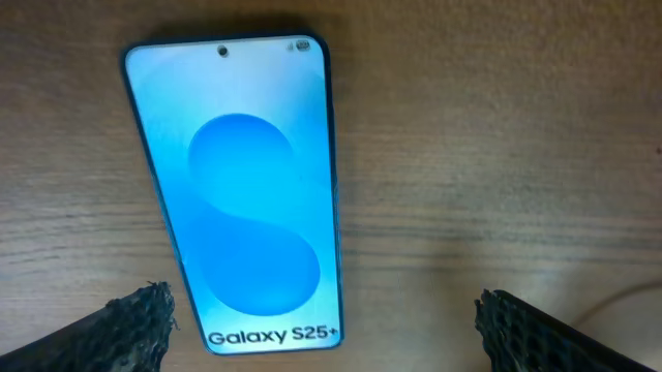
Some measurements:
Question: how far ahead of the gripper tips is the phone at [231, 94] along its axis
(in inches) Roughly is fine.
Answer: The axial distance from the jaws to the phone at [231, 94] is 2 in.

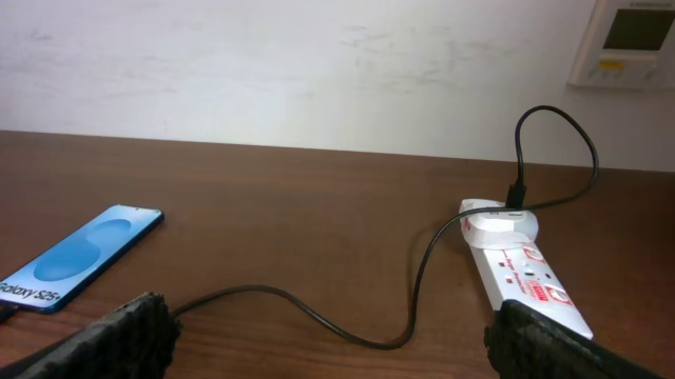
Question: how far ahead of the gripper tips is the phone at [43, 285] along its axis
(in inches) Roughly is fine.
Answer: The axial distance from the jaws to the phone at [43, 285] is 7 in.

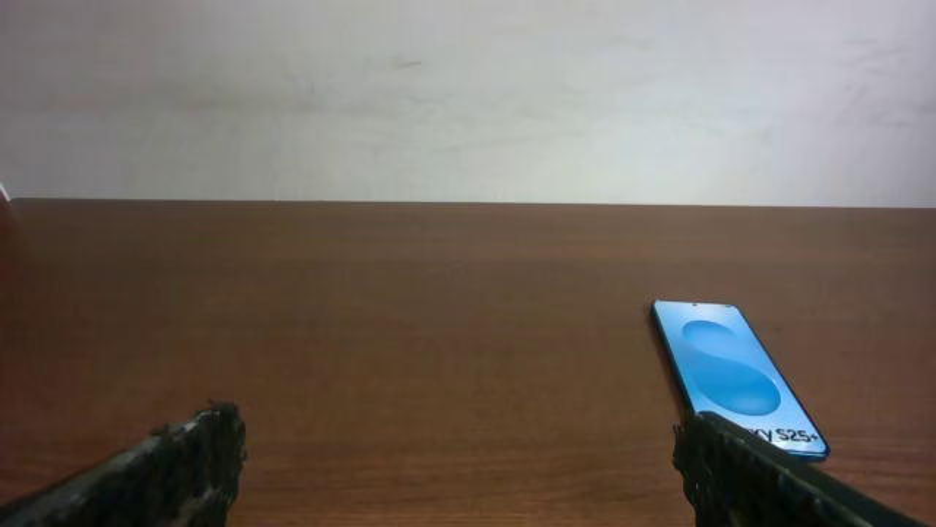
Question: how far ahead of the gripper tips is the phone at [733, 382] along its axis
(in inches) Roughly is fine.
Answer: The axial distance from the jaws to the phone at [733, 382] is 8 in.

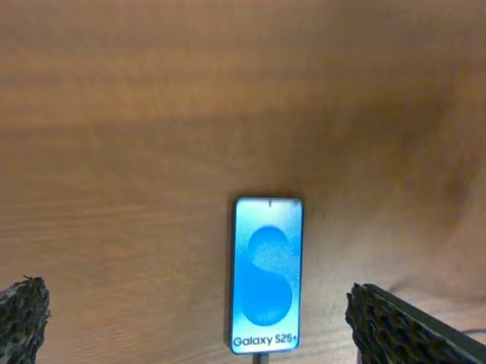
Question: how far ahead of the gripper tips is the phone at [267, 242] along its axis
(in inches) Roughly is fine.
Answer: The axial distance from the jaws to the phone at [267, 242] is 8 in.

